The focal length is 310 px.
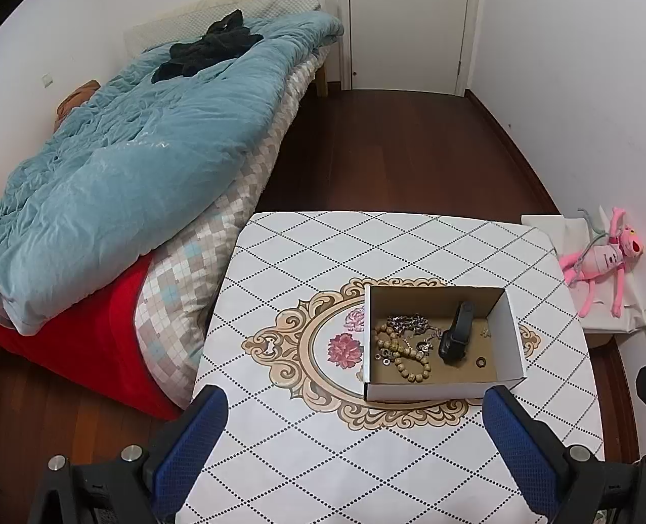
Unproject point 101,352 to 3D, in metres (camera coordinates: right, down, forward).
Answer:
(-0.379, 0.138, 0.410)

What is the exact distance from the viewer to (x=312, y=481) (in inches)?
10.94

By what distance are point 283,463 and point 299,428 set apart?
0.05 m

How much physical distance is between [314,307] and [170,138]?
15.70 inches

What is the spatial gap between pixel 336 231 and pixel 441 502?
0.42 m

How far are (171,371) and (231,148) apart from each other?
1.321 feet

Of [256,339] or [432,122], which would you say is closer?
[256,339]

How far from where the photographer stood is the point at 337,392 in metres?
0.34

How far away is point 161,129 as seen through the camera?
50.3 centimetres

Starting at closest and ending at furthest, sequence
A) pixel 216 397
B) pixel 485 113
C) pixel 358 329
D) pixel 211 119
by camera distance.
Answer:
1. pixel 216 397
2. pixel 358 329
3. pixel 211 119
4. pixel 485 113

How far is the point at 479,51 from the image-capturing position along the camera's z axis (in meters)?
1.57

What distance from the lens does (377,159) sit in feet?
4.64

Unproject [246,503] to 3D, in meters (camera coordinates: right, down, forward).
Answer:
(-0.095, 0.266, 0.265)

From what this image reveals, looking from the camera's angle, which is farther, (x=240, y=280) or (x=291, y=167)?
(x=291, y=167)

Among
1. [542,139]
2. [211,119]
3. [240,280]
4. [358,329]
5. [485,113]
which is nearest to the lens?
[358,329]

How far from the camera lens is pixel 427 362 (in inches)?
13.68

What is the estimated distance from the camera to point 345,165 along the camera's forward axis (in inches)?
55.01

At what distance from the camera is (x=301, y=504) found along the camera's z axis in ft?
0.86

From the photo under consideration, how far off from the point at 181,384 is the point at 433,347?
14.49 inches

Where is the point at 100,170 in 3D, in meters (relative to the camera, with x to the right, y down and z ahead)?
(-0.381, -0.167, 0.414)

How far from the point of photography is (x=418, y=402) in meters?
0.32

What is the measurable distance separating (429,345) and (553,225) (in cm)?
76.3
